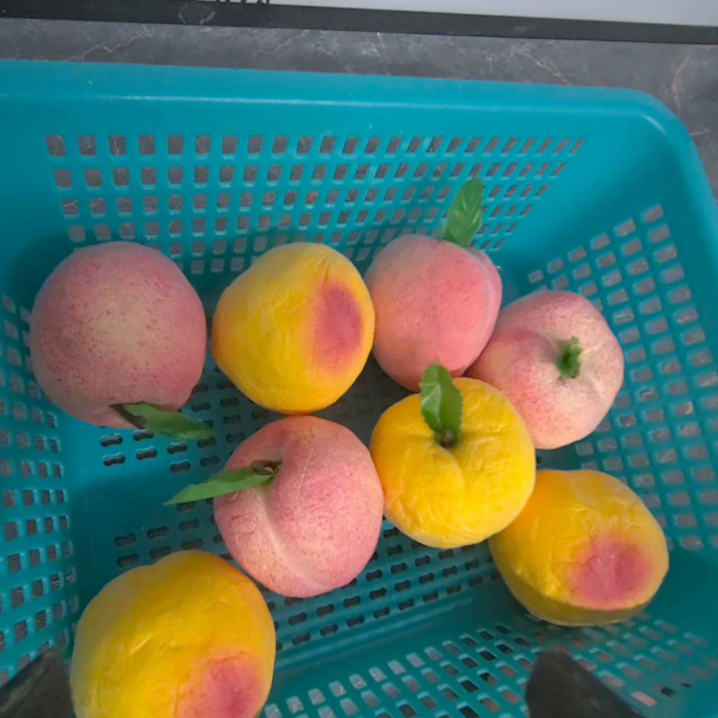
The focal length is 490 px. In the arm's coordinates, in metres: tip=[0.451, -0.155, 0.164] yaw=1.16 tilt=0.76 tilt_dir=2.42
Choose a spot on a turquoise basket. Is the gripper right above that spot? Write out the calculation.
Turquoise basket: at (253, 82)
Where the gripper would land: (227, 606)
Gap right in the picture ≈ -0.003 m
Gap up in the picture ≈ 0.178 m
Picture right, in the arm's axes = (cos(yaw), sin(yaw)) = (cos(1.16), sin(1.16)) = (0.399, 0.917)
Picture up, in the arm's axes = (-sin(yaw), cos(yaw)) = (-0.917, 0.399)
Move = gap right × picture right + gap up × picture up = -0.003 × (0.399, 0.917) + 0.178 × (-0.917, 0.399) = (-0.164, 0.068) m
Target = tip + move = (0.451, -0.155) + (-0.164, 0.068) = (0.287, -0.087) m
Distance to move = √((-0.164)² + 0.068²) = 0.178 m
Lined up (within 0.02 m)? 0.178 ≥ 0.02, so no
